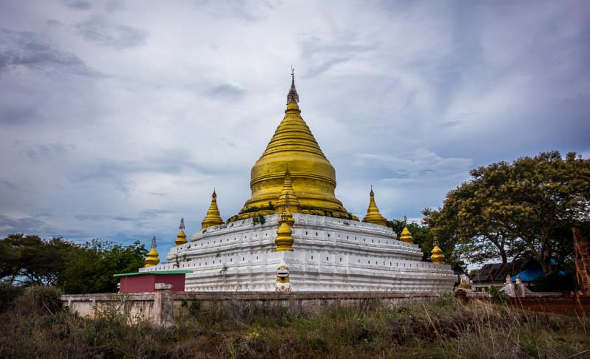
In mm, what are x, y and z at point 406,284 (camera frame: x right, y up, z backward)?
(6447, -6077, -28109)

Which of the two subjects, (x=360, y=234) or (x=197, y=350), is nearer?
(x=197, y=350)

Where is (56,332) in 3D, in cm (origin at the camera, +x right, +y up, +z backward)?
(-586, -375, -1198)

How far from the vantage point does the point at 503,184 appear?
28531mm

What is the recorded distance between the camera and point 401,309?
14820mm

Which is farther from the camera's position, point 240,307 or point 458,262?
point 458,262

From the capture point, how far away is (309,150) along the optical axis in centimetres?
3431

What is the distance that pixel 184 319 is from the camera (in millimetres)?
12812

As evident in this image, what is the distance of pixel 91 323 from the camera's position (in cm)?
1184

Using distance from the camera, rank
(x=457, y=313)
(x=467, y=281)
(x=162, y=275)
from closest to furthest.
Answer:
(x=457, y=313) → (x=162, y=275) → (x=467, y=281)

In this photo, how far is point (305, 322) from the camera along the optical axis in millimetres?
13047

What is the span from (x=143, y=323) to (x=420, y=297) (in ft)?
35.4

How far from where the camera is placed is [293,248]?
2606cm

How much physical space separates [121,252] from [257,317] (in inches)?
931

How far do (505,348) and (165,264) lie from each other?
24.5 meters

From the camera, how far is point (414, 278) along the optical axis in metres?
28.6

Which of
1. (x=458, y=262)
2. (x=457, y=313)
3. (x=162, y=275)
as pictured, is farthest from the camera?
(x=458, y=262)

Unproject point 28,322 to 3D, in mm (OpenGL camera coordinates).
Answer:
(-7003, -3767, -12812)

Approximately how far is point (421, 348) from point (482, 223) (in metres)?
20.7

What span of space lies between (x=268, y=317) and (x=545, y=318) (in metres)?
8.18

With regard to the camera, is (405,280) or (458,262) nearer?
(405,280)

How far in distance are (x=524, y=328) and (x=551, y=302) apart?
4978 mm

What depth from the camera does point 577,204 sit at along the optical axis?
27.2m
